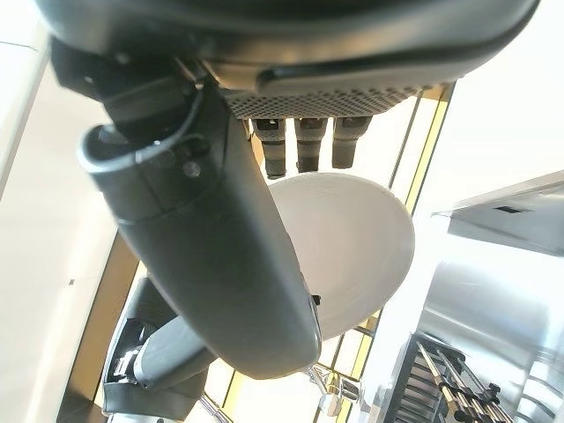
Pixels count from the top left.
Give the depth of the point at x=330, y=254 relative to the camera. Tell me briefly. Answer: Somewhere near 0.242 metres.
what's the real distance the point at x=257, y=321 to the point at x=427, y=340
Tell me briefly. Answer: Roughly 0.521 metres in a straight line.
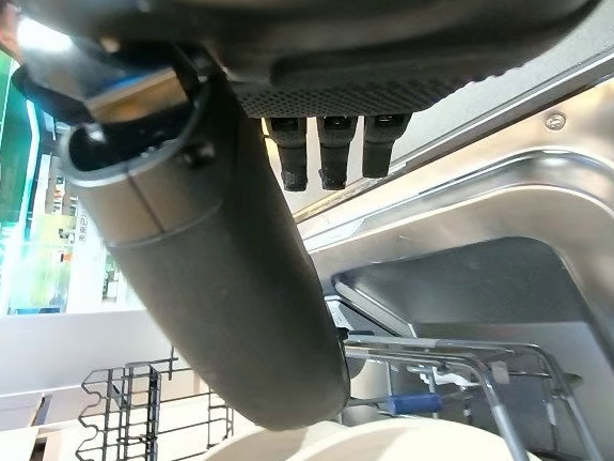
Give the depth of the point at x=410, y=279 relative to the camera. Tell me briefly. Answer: Somewhere near 0.269 metres.
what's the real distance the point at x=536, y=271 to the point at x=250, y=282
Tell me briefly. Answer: Roughly 0.208 metres in a straight line.
